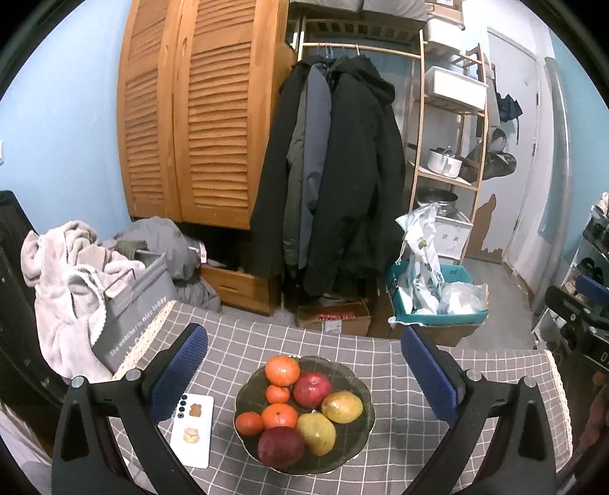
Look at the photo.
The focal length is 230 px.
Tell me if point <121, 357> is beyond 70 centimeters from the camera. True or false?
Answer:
false
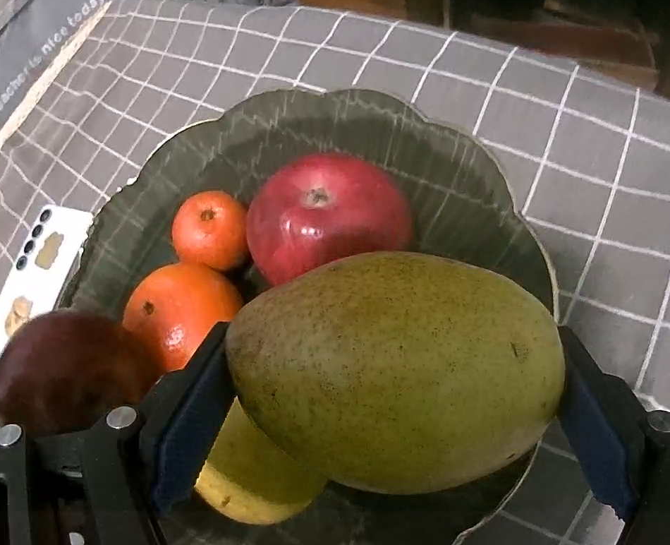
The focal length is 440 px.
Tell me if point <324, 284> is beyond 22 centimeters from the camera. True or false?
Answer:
false
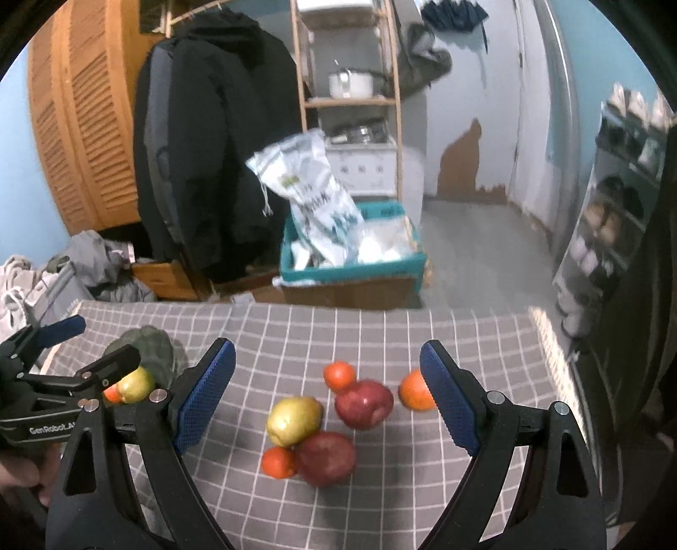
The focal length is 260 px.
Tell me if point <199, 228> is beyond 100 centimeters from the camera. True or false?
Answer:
false
